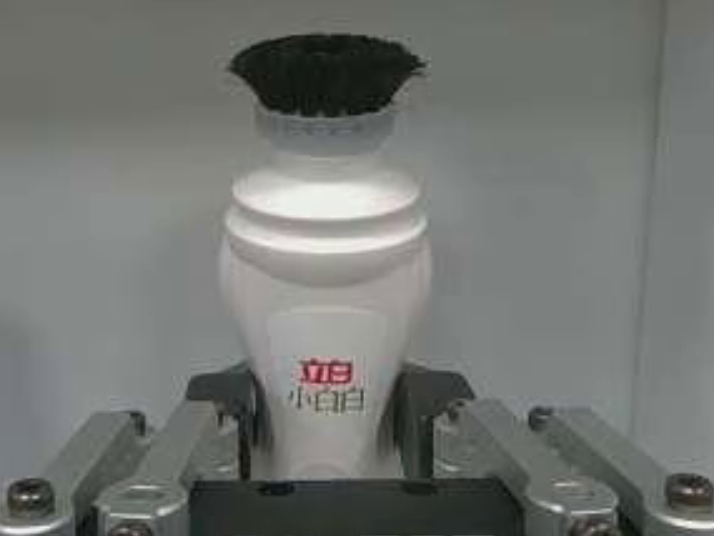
Q: Can you tell how far the spot at pixel (595, 6) is from the camera?
[A] 54.2 centimetres
[B] 25.4 centimetres
A: B
Q: I'm wondering how far the spot at pixel (595, 6) is from the spot at pixel (685, 78).
[A] 12.1 centimetres
[B] 6.0 centimetres
[C] 3.0 centimetres
A: C
Q: At what distance from the camera does the spot at pixel (680, 346) appear?
[A] 25.5 centimetres
[B] 12.6 centimetres
A: A
Q: How far is it from the spot at pixel (650, 249) over to the spot at pixel (23, 131)?
[A] 17.0 centimetres
[B] 50.9 centimetres
[C] 24.5 centimetres
[D] 35.3 centimetres
A: A
